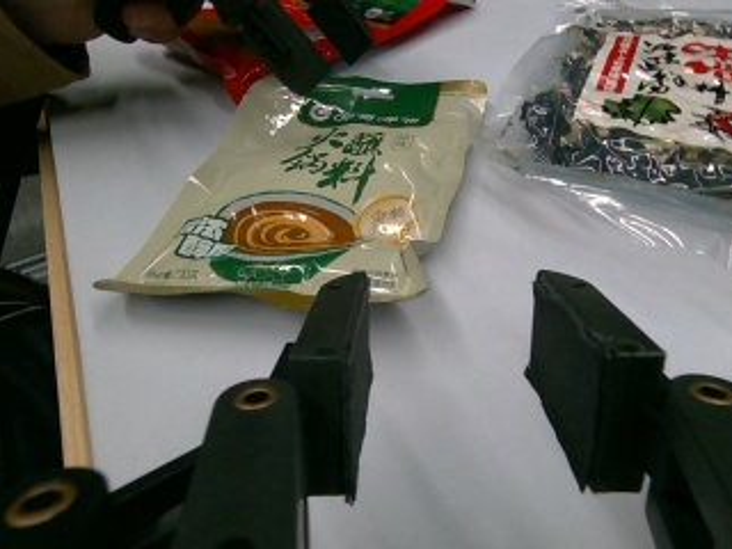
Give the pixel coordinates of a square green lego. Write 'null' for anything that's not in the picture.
null
